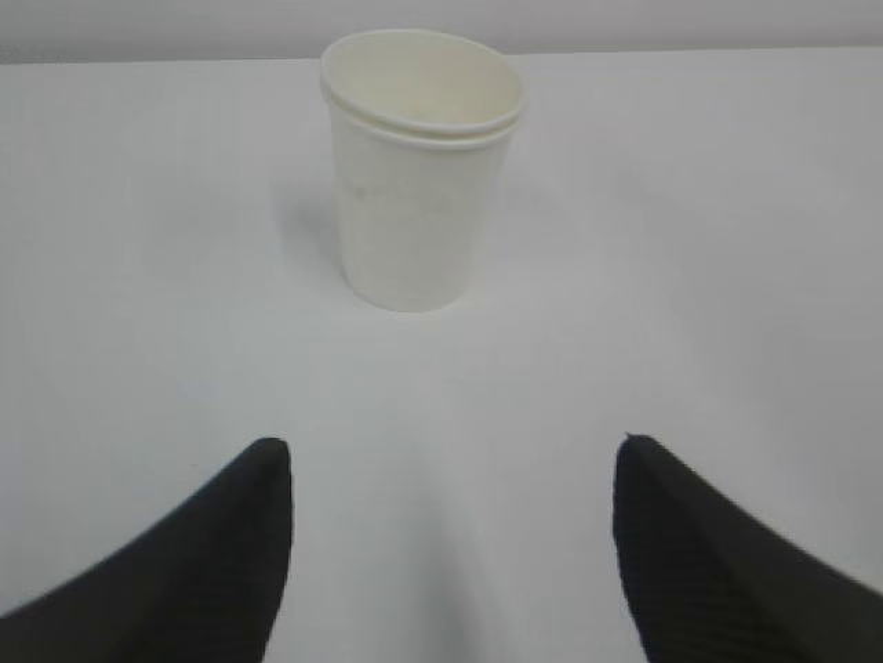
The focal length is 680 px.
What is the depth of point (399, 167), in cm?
21.8
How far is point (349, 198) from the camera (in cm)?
24.1
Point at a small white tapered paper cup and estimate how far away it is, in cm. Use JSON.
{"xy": [421, 166], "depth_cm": 21.7}
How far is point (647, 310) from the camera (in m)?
0.292
